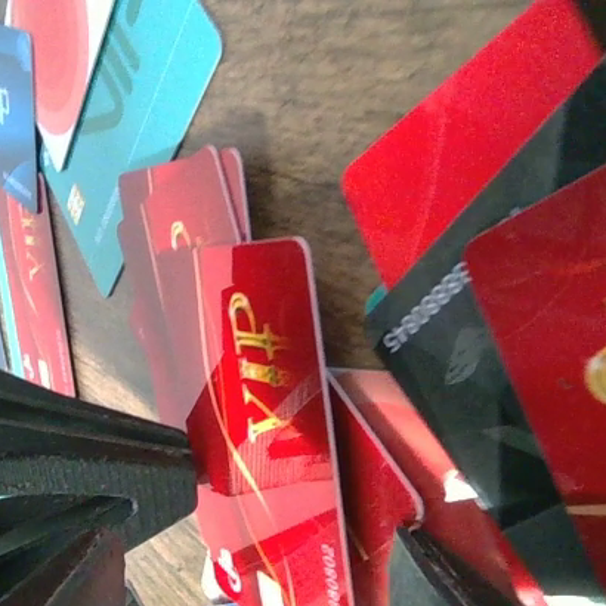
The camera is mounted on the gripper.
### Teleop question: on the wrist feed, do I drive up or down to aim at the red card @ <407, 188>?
Up

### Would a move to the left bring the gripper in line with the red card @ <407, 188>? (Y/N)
N

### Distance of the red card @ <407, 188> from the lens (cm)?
7.9 centimeters

